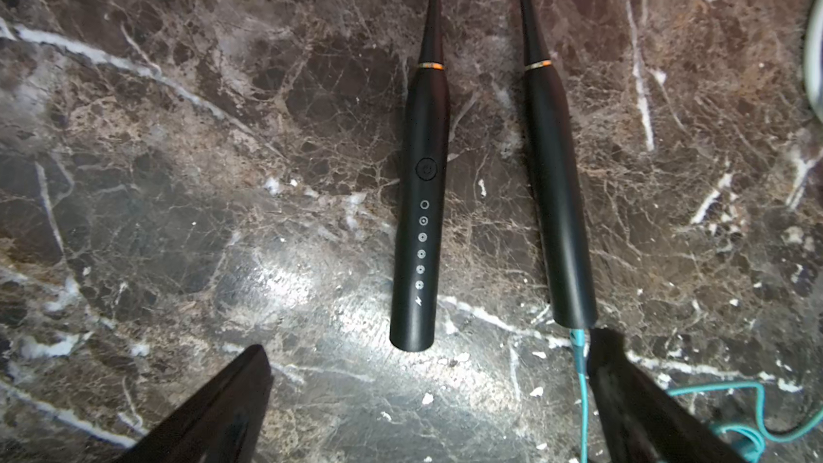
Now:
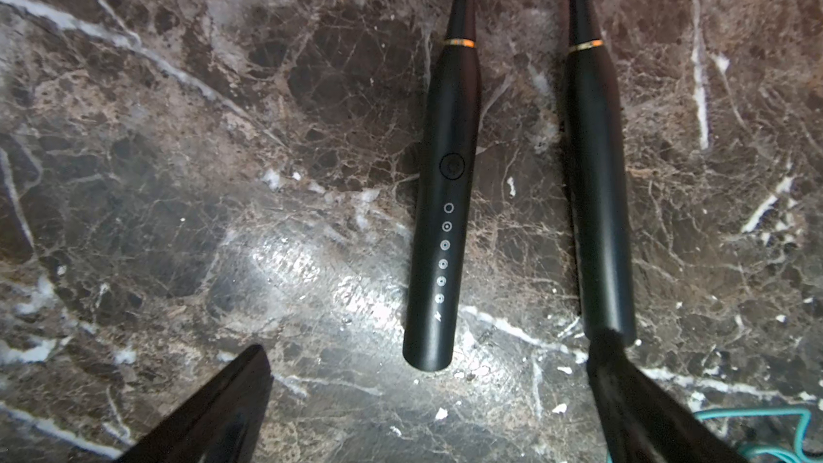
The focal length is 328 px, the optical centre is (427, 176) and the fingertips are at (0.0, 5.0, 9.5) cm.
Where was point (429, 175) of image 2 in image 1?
[407, 178]
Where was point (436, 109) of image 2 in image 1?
[412, 121]
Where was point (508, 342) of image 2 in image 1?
[486, 329]
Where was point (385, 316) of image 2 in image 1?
[373, 307]
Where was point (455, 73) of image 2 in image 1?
[427, 91]
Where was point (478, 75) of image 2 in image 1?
[446, 91]
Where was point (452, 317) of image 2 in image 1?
[432, 303]
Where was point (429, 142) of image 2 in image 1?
[408, 150]
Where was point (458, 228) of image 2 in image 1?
[434, 223]
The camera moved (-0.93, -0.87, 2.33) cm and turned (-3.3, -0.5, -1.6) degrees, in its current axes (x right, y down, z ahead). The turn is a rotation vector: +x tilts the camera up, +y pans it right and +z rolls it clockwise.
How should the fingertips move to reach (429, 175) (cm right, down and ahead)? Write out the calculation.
Same point in image 1: (407, 178)
Lens distortion: small
Without the rotation = (407, 178) rotated by (3.3, 0.5, 1.6) degrees = (410, 159)
Parallax in x = 410 − 429 = -19 px
Pixels from centre = 410 − 427 = -17 px
Depth = (focal length × move right − pixels from centre × move ahead) ÷ parallax = (328 × (-0.93) − (-17) × 2.33) ÷ (-19) = (-305.04 − (-39.61)) ÷ (-19) = -265.43 ÷ (-19) = 14.0 cm
Right of the camera = (x − centre x) × depth ÷ focal length = (429 − 427) × 14.0 ÷ 328 = 0.1 cm
Down from the camera = (y − centre y) × depth ÷ focal length = (175 − 176) × 14.0 ÷ 328 = 0.0 cm
Offset = (right, down, depth) − fingertips = (0.1, 0.0, 14.0) − (0.0, 5.0, 9.5) = (0.1, -5.0, 4.5) cm
Between the fingers? no
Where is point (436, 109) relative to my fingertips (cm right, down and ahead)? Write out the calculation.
Same point in image 1: (412, 121)
Lens distortion: small, but non-square pixels can throw off triangulation
Depth by eye ≈ 13.6 cm
Right of the camera ≈ 0.4 cm
Down from the camera ≈ -2.6 cm
Offset = (right, down, depth) − fingertips = (0.4, -2.6, 13.6) − (0.0, 5.0, 9.5) = (0.4, -7.6, 4.1) cm
Between the fingers? no
